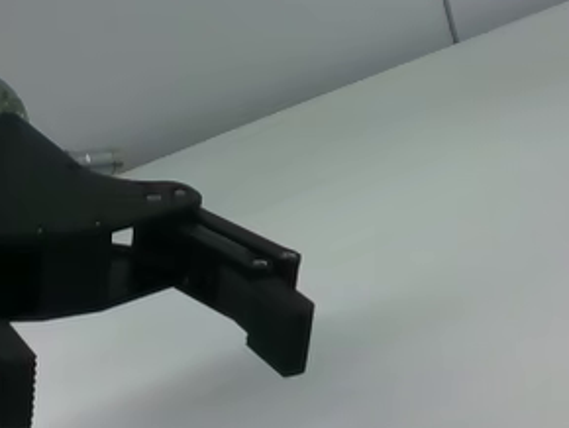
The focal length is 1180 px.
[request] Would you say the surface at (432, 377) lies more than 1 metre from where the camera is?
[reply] no
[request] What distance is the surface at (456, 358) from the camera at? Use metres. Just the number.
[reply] 0.497
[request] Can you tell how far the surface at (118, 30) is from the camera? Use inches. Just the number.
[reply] 31.7
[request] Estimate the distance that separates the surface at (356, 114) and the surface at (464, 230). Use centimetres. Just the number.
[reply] 20.1
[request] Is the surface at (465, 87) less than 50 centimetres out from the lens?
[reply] no
